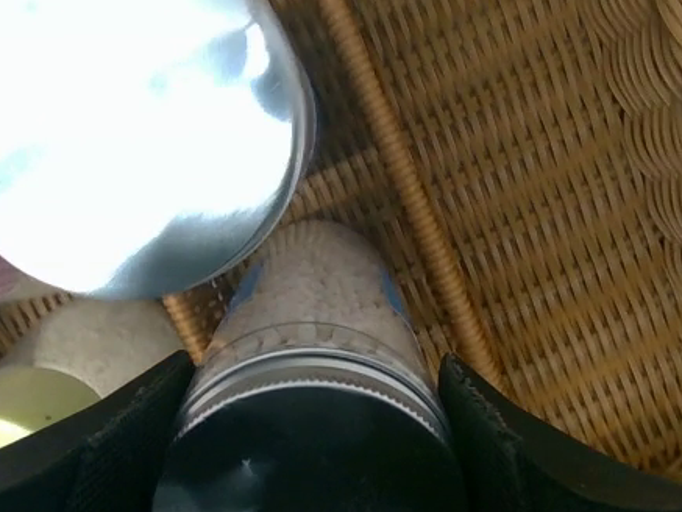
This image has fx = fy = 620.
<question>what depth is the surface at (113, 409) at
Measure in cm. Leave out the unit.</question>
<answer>10.4</answer>
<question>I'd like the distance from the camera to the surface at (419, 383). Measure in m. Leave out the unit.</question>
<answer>0.110</answer>
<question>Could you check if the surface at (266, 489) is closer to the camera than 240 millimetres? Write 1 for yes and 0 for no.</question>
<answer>1</answer>
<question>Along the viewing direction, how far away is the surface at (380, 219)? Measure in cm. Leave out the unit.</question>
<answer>24.7</answer>
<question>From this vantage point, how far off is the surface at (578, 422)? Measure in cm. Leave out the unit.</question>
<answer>26.1</answer>
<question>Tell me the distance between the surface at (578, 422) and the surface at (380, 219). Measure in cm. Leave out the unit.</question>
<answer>12.3</answer>
